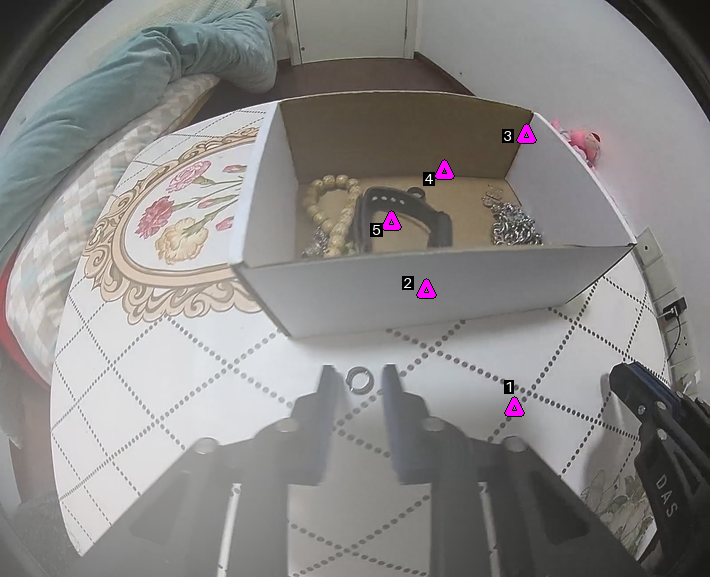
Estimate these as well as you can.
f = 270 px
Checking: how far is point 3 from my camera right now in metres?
0.142
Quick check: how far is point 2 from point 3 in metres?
0.159
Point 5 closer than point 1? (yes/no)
no
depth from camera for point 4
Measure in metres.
0.180
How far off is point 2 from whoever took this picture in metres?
0.098
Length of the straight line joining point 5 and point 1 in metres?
0.132
